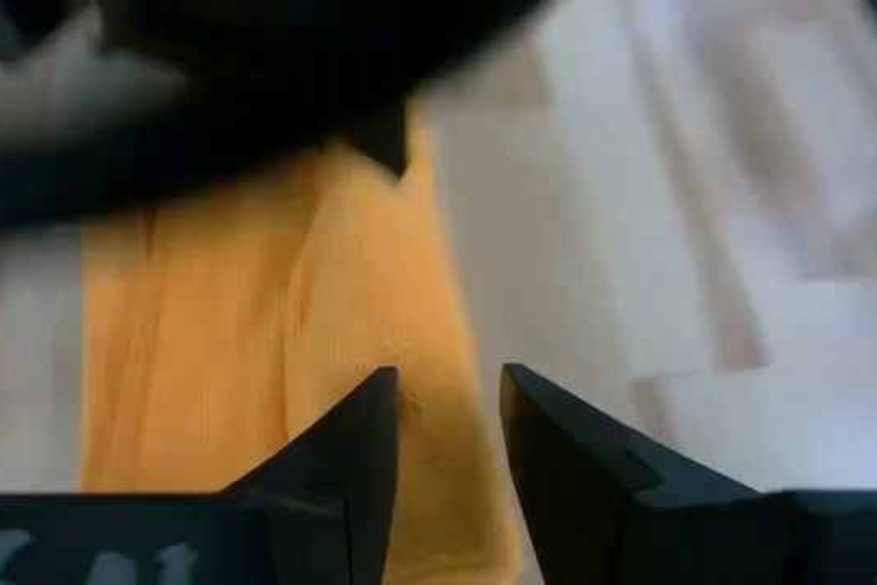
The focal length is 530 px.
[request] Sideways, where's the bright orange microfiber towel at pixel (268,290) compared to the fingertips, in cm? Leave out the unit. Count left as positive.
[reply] +4.7
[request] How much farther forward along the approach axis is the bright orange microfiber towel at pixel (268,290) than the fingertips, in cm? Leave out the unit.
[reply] 4.5
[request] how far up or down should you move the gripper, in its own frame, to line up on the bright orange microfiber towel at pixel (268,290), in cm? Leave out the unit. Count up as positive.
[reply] +0.6
